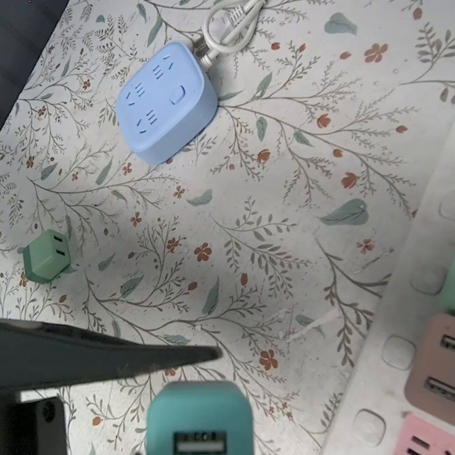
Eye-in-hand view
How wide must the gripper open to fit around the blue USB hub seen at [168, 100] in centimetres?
9.7 cm
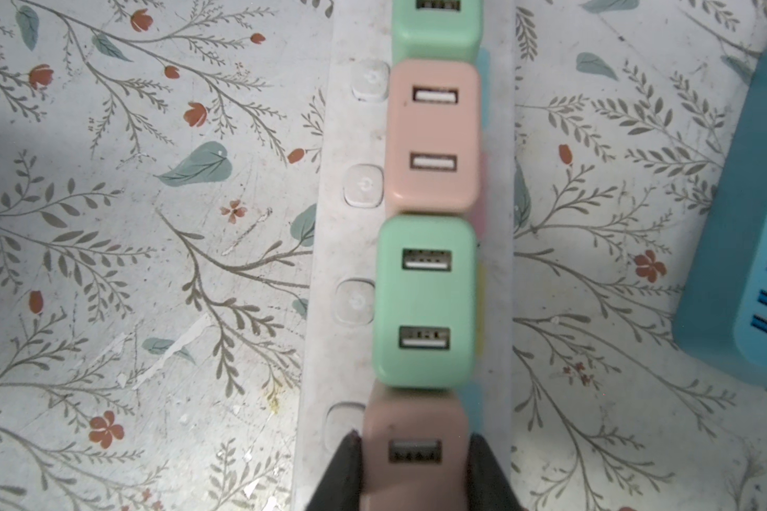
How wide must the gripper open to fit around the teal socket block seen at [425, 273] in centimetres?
2.5 cm
